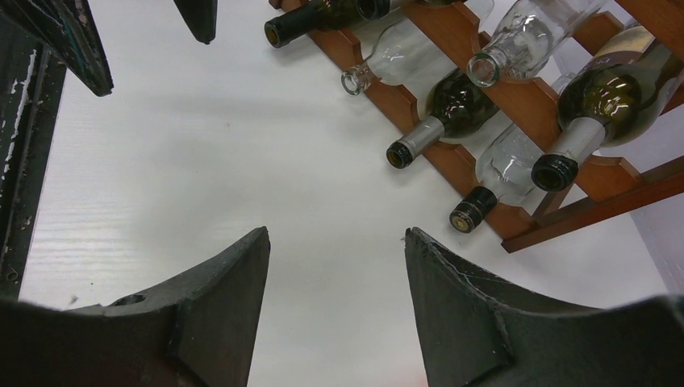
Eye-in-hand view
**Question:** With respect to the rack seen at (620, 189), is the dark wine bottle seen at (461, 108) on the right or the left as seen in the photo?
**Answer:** left

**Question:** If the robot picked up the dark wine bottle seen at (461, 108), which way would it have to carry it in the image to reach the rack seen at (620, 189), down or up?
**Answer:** down

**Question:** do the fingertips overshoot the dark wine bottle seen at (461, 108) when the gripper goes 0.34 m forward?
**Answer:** yes

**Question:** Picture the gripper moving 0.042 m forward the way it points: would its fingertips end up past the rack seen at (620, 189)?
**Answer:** no

